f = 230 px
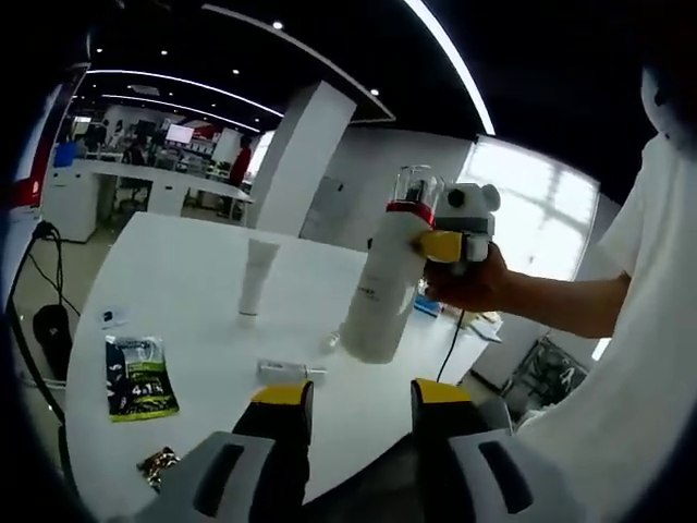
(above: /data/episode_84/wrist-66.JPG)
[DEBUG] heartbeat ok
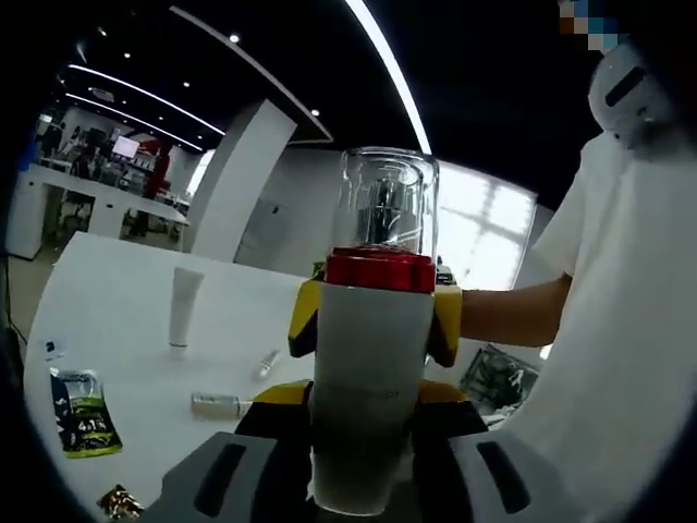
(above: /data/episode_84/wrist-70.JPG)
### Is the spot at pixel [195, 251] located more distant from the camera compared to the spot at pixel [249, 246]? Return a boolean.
False

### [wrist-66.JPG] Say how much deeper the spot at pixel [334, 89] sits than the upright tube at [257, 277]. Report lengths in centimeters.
Approx. 184.4 cm.

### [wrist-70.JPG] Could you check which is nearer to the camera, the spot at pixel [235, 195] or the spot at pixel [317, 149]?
The spot at pixel [235, 195].

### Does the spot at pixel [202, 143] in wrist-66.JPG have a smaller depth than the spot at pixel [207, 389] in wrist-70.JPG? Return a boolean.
False

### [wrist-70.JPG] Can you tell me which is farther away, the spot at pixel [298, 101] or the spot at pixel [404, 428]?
The spot at pixel [298, 101].

